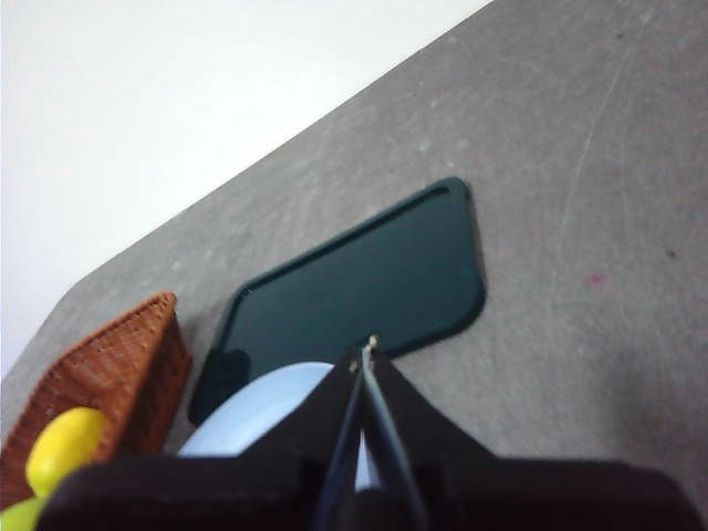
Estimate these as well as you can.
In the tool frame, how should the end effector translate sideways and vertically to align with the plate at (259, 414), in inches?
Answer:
Left by 2.8 inches / down by 5.8 inches.
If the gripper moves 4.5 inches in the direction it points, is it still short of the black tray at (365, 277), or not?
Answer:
Yes.
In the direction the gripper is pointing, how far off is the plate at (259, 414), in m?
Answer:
Approximately 0.178 meters.
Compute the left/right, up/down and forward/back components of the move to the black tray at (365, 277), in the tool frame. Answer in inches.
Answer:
Right by 0.1 inches / down by 3.2 inches / forward by 10.3 inches.
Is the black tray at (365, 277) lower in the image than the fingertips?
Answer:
No.
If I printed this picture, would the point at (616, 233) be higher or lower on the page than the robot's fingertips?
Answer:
Higher.
